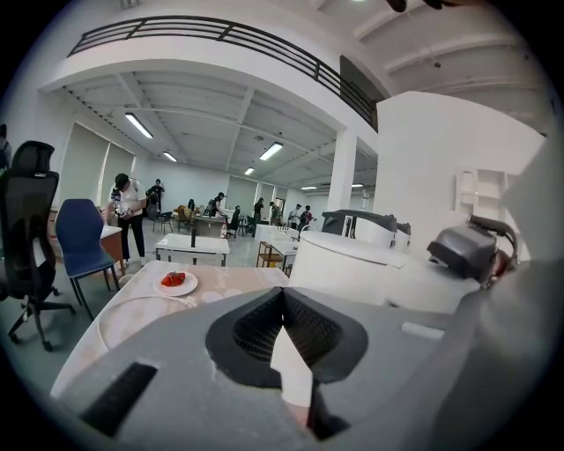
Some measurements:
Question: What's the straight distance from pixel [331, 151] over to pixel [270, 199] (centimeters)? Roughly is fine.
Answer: ~289 centimeters

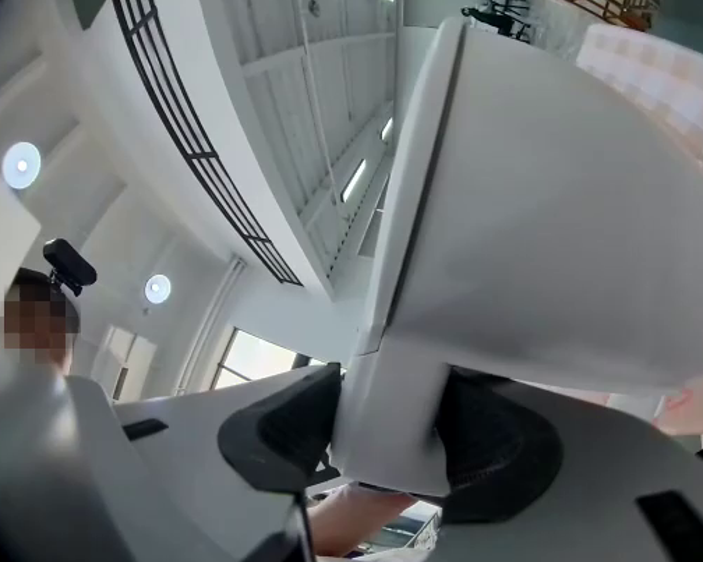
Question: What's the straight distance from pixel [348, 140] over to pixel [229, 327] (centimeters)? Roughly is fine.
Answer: ~458 centimeters

